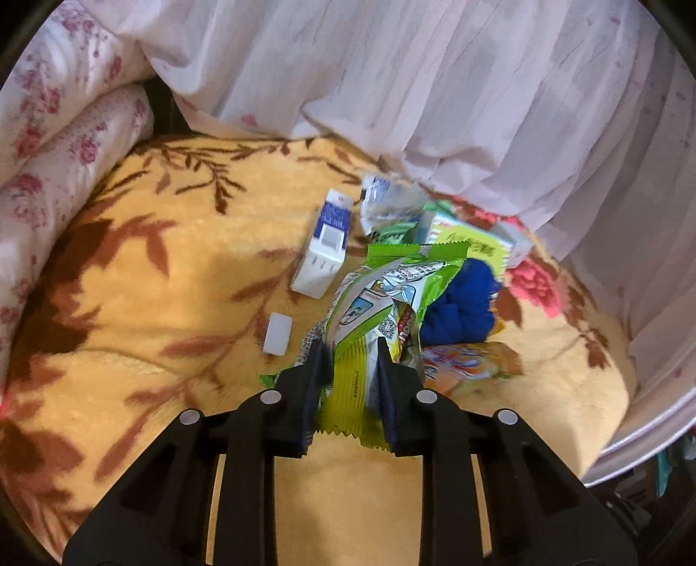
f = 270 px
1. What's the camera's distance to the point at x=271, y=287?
9.2 inches
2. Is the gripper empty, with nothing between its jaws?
No, it has a wrapper
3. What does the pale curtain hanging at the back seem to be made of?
Thin, light fabric
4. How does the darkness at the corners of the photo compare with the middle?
The corners are darker, with black edges at the top, while the middle is well lit.
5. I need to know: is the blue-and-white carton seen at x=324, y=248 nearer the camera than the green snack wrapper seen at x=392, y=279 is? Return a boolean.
False
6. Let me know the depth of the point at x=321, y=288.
9.1 inches
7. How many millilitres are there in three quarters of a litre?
There are 750 millilitres in three quarters of a litre.
